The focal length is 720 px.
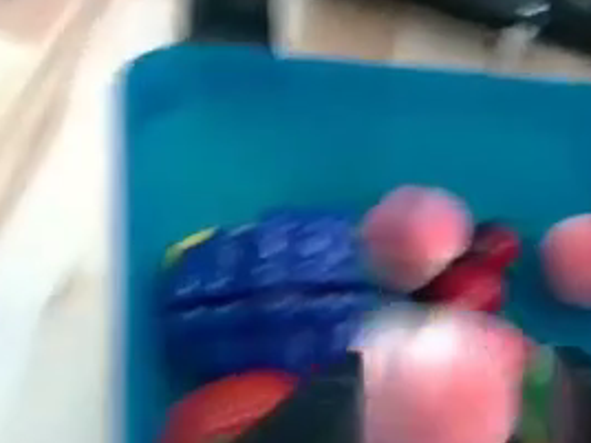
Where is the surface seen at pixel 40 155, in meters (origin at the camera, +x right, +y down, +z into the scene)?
(-0.081, -0.021, 0.242)

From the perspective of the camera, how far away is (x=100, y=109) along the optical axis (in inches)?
10.26

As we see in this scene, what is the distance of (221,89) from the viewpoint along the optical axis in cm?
19.5

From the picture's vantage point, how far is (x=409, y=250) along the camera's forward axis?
0.684ft

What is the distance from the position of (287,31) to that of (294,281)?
0.169m

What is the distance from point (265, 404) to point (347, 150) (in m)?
0.090

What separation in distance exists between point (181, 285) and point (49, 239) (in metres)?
0.063

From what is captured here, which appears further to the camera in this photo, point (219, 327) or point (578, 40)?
point (578, 40)

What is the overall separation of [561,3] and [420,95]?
173 mm

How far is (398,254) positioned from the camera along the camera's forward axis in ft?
0.687

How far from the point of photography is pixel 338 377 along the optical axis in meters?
0.094

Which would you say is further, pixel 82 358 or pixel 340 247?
pixel 82 358

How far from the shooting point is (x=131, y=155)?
17.7cm

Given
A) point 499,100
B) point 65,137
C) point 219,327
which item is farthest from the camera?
point 65,137

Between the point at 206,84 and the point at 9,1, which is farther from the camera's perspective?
the point at 9,1

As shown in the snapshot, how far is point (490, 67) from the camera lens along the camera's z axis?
328 mm

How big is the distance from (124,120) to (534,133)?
0.415 feet

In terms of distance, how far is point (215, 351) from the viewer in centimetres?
17.0

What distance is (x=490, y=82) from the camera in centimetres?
20.8

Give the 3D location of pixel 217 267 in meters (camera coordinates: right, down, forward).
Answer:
(-0.019, 0.012, 0.179)

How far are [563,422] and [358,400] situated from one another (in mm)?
29

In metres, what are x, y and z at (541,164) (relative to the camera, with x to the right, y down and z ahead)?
(0.082, -0.019, 0.232)

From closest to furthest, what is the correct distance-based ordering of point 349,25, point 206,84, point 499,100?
point 206,84 → point 499,100 → point 349,25
